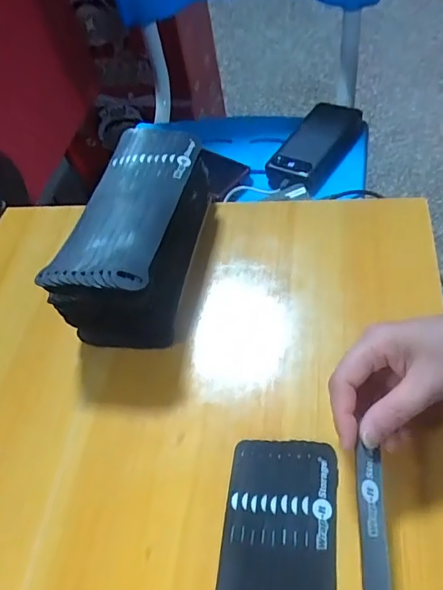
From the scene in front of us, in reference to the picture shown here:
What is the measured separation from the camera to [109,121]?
147.9 centimetres

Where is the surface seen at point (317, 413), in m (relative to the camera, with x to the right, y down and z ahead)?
(0.073, 0.090, 0.350)

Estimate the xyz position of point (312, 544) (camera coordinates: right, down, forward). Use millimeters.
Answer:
(59, 163, 301)

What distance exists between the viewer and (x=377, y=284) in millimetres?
568

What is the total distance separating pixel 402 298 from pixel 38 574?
47.3 centimetres

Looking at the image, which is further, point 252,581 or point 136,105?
point 136,105

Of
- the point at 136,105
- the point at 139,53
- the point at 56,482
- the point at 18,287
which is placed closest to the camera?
the point at 56,482

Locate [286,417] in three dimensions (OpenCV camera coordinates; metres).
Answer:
(0.050, 0.094, 0.353)

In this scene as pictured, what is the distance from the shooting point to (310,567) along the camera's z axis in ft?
0.967

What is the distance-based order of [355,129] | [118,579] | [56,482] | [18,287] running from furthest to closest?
[355,129] > [18,287] > [56,482] > [118,579]

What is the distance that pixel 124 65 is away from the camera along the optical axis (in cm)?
126.4

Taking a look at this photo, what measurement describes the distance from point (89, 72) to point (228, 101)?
82.5cm

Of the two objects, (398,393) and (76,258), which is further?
(76,258)

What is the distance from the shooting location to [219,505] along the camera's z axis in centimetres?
32.4

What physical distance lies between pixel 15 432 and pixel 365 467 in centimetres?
29.7

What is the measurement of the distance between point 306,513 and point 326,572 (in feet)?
0.116

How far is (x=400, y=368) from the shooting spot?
0.293m

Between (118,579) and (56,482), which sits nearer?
(118,579)

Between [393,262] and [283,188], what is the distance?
184 mm

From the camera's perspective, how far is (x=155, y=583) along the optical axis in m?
0.311

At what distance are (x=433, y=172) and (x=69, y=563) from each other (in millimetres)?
1381

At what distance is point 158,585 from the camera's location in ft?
1.018

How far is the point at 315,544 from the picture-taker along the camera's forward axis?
0.301 metres
